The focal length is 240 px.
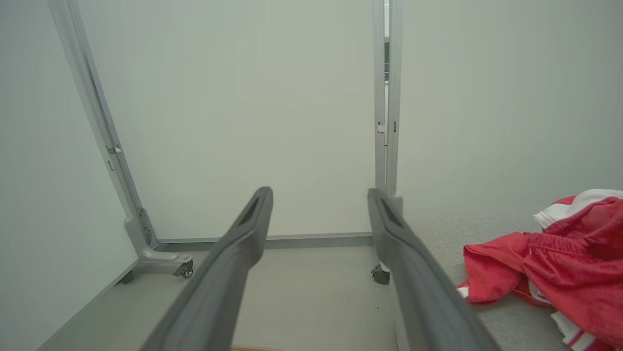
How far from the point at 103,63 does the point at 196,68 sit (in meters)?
0.33

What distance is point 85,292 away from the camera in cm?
68.0

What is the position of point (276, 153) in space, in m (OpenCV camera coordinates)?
(-0.125, -0.079, 0.851)

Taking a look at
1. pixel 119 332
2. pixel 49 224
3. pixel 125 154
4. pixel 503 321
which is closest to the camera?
pixel 503 321

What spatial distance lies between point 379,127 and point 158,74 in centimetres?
76.3

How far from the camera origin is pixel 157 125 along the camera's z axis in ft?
2.76

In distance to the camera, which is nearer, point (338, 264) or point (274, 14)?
point (274, 14)

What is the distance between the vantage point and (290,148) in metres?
0.84

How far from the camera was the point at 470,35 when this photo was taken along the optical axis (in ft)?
2.22

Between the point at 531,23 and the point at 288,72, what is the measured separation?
0.73 meters

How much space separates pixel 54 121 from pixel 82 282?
475mm

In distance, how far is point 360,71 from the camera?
743 millimetres

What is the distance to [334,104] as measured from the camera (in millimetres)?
782

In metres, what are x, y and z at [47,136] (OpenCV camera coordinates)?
(-0.720, -0.108, 0.611)

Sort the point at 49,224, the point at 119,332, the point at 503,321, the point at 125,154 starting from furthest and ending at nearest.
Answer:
the point at 125,154, the point at 119,332, the point at 49,224, the point at 503,321

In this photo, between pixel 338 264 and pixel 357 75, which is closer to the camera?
pixel 357 75

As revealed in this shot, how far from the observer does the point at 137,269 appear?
0.92 metres

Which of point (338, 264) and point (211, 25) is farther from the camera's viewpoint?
point (338, 264)

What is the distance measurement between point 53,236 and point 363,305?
88.7cm

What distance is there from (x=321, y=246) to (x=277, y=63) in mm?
703

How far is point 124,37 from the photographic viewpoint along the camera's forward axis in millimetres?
748

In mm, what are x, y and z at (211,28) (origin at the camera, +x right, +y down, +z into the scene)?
(-310, -461, 727)

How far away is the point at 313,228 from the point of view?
93.7cm
